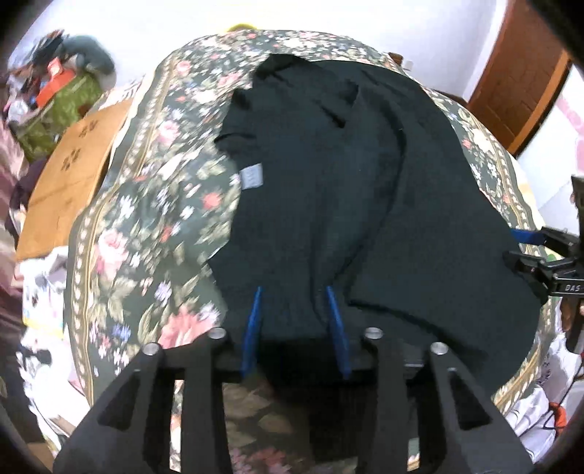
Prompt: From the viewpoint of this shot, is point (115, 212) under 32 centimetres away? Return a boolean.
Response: True

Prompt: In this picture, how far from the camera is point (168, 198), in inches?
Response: 8.7 inches

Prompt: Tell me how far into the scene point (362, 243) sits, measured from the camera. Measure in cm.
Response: 13.6 centimetres

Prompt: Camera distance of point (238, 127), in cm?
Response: 21.9 centimetres

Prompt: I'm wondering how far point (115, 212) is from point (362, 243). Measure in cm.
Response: 27.5 centimetres

